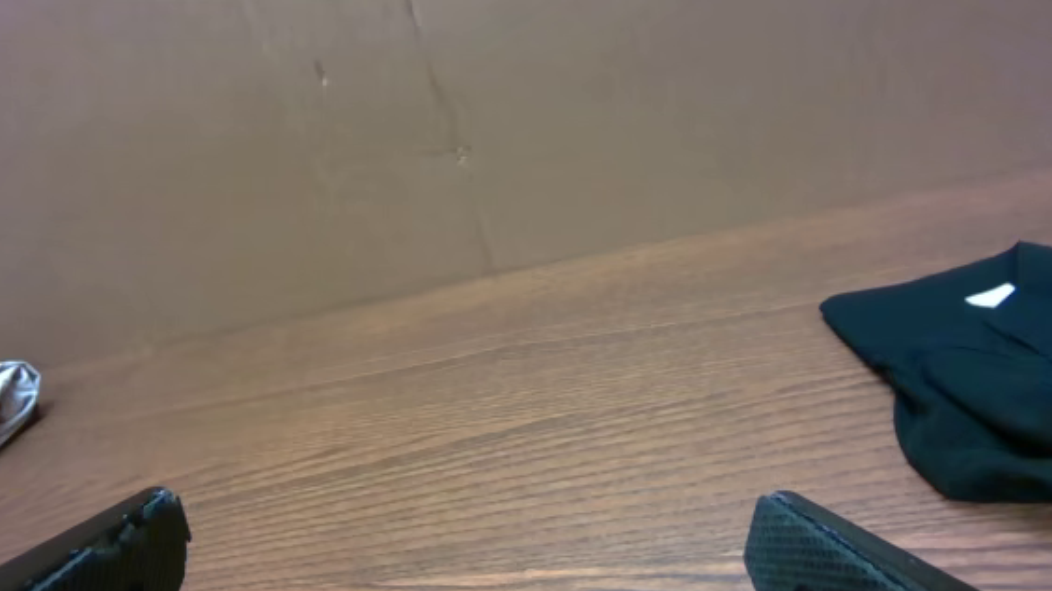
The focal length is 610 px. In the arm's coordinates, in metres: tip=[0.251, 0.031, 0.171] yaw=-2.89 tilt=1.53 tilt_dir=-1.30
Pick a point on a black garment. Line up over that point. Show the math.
Black garment: pixel (970, 360)
Spot straight below the gripper: below the picture
Error right in the picture: about 0.231 m
Error up in the picture: about 0.207 m
Picture right, in the arm's axes = (cos(yaw), sin(yaw)) = (cos(-2.89), sin(-2.89)) = (-0.969, -0.249)
Picture up, in the arm's axes = (-sin(yaw), cos(yaw)) = (0.249, -0.969)
Move = error right * picture right + error up * picture up = 0.231 * (-0.969, -0.249) + 0.207 * (0.249, -0.969) = (-0.172, -0.258) m
Target = tip + move = (0.251, 0.031) + (-0.172, -0.258) = (0.079, -0.227) m
Distance to move = sqrt((-0.172)^2 + (-0.258)^2) = 0.310 m
Already lined up (within 0.02 m)? 0.310 >= 0.02, so no
